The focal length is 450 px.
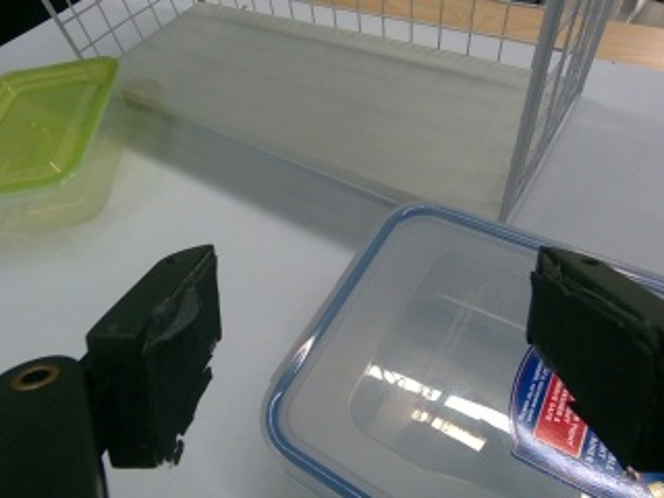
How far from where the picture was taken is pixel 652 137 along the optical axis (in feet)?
0.98

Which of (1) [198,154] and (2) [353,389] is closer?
(2) [353,389]

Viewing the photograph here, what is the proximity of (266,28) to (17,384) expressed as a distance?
0.43 metres

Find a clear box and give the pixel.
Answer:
(436, 343)

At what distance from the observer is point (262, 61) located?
1.297 ft

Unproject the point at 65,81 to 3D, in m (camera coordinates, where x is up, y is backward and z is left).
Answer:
(0.133, -0.357, 0.212)

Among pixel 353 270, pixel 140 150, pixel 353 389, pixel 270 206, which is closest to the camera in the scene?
pixel 353 389

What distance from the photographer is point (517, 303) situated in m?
0.24

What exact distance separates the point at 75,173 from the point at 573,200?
0.31m

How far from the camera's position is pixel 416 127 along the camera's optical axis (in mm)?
318

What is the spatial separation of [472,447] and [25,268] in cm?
29.8

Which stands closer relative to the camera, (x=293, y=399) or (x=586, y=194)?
(x=293, y=399)

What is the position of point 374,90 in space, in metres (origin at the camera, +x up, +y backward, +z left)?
(0.123, -0.349, -0.033)

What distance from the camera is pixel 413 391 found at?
0.22 meters

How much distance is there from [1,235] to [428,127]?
0.32 metres

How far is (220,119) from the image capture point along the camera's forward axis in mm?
358

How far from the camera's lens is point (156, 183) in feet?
1.10

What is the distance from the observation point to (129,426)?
0.221 ft
